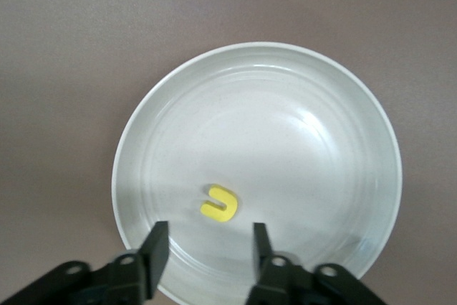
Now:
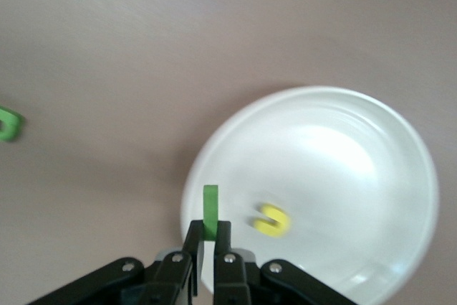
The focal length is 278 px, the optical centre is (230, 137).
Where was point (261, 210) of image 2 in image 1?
[204, 191]
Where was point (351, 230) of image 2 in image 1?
[313, 210]
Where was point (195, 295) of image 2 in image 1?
on the gripper
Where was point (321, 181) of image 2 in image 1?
[272, 154]
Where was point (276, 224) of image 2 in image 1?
[224, 206]
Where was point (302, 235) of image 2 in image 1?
[256, 217]
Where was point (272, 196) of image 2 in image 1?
[217, 175]
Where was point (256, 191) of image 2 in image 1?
[197, 170]
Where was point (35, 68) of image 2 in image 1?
out of view
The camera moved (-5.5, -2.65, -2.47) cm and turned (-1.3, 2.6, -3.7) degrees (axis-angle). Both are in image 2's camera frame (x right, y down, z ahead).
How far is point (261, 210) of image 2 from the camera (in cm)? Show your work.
Match in image 1: (204, 191)
Lens distortion: small
Without the rotation = (204, 191) rotated by (1.3, -2.6, 3.7) degrees = (188, 183)
Disparity in x = 188 - 261 = -73 px
Pixels from centre = 188 - 230 = -42 px
Depth = (focal length × move right - pixels from centre × move ahead) / disparity = (278 × (-5.5) - (-42) × (-2.47)) / (-73) = (-1529 - 103.74) / (-73) = -1632.74 / (-73) = 22.4 cm
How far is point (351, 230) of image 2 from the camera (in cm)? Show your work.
Match in image 1: (313, 210)
Lens distortion: small
Without the rotation = (313, 210) rotated by (1.3, -2.6, 3.7) degrees = (294, 207)
Disparity in x = 294 - 351 = -57 px
Pixels from centre = 294 - 230 = 64 px
Depth = (focal length × move right - pixels from centre × move ahead) / disparity = (278 × (-5.5) - 64 × (-2.47)) / (-57) = (-1529 - (-158.08)) / (-57) = -1370.92 / (-57) = 24.1 cm
